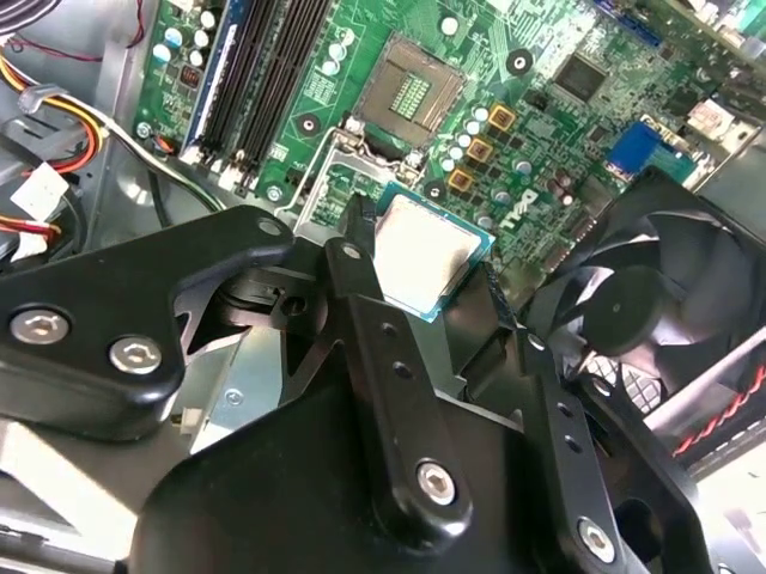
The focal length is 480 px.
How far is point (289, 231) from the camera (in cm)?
10.9
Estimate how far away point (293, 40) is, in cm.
21.6
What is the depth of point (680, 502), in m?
0.089
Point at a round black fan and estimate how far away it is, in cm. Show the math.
Position in the image: (652, 300)
Edge pixels: (606, 356), (723, 222)
Size in the image = √((723 − 606)² + (356 − 222)²) = 178 px
Real size ≈ 6.1 cm
Distance = focal length × real size ÷ size in the image = 480 × 6.1 ÷ 178 = 16.4 cm
